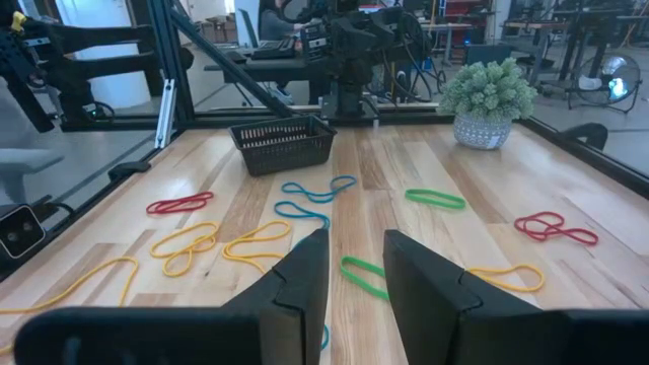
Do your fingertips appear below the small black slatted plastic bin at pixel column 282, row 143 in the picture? Yes.
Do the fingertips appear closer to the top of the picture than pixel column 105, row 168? No.
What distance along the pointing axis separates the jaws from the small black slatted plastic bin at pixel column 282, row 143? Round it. 15 inches.
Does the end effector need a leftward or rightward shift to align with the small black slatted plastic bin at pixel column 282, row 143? Left.
